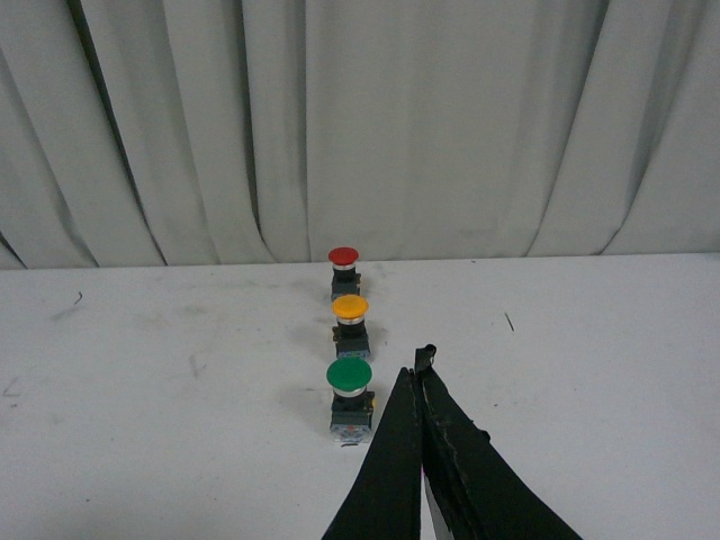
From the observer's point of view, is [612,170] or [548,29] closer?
[548,29]

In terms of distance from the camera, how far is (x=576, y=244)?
0.67 m

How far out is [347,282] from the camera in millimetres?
564

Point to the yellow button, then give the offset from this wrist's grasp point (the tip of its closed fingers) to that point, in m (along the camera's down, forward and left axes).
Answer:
[350, 324], offset (0.027, 0.354, 0.018)

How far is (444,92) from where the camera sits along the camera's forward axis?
53.5cm

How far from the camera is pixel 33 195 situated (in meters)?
0.61

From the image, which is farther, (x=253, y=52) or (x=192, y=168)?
(x=192, y=168)

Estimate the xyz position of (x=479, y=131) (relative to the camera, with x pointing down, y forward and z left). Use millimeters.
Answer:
(-182, 561, -149)

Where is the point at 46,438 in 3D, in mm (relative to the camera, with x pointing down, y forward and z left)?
(153, 417, 295)

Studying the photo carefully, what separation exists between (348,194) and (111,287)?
1.205ft

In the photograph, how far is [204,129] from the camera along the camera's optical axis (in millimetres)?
551

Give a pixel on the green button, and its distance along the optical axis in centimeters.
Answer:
(350, 394), 36.1 centimeters

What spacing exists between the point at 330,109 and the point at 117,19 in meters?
0.25

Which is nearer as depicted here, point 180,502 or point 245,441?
point 180,502

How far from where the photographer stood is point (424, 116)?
1.808 ft

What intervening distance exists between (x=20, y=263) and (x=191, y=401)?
453 mm

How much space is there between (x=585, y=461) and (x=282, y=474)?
259 millimetres

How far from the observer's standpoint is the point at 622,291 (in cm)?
60.2

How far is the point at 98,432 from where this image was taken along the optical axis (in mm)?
420
